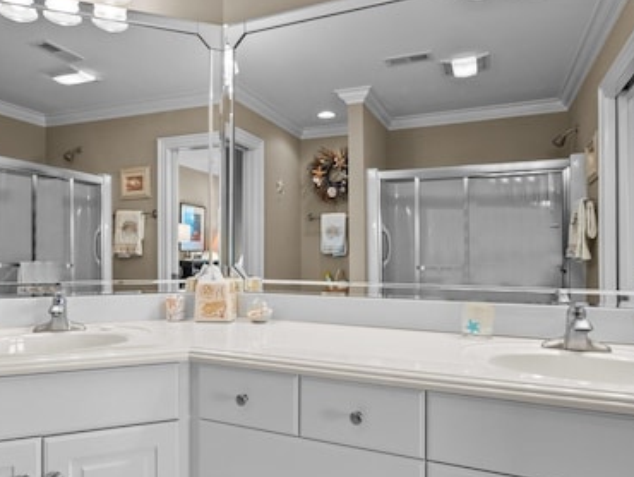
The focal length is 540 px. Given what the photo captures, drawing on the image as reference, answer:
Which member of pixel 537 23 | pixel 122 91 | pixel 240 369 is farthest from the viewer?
pixel 122 91

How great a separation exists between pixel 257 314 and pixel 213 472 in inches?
26.9

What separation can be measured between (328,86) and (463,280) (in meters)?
0.86

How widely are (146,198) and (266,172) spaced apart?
490 millimetres

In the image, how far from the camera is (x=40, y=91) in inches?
76.5

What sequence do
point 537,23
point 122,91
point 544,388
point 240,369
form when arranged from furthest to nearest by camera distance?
point 122,91, point 537,23, point 240,369, point 544,388

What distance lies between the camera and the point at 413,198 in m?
1.90

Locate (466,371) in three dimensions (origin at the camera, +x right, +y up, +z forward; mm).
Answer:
(317, -286, 1180)

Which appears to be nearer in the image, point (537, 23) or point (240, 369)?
point (240, 369)

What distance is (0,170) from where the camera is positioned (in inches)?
73.0

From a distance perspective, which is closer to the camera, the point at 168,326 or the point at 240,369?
the point at 240,369

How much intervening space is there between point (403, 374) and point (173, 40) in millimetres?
1663

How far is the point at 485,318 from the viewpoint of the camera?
1714 millimetres

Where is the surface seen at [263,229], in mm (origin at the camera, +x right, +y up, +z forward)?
(-224, 35, 2195)

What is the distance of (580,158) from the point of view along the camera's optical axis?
1.72 m

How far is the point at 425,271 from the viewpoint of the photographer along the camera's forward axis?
1866mm

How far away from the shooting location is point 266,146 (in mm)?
2196

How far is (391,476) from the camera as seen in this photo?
1213 mm

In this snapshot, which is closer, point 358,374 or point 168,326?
point 358,374

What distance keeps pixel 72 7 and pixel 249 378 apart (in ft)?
5.03

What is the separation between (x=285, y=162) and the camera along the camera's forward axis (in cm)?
214

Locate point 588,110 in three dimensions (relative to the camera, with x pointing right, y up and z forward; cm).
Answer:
(80, 38, 171)

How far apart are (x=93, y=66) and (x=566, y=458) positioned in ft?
6.45
